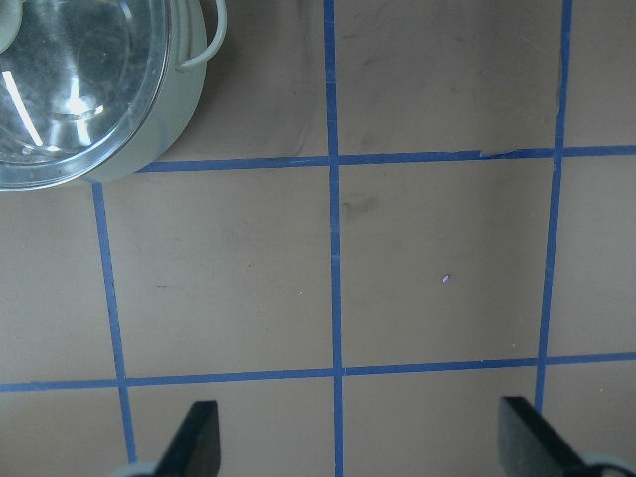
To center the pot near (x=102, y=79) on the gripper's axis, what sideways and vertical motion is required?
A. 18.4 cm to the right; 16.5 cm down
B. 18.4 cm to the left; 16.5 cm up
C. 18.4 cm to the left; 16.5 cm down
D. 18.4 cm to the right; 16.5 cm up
B. 18.4 cm to the left; 16.5 cm up
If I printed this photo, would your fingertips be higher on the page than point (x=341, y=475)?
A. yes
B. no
A. yes
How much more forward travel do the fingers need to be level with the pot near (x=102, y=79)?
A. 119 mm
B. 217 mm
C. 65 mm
B. 217 mm
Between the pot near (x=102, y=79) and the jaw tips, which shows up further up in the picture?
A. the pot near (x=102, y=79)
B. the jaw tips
A. the pot near (x=102, y=79)
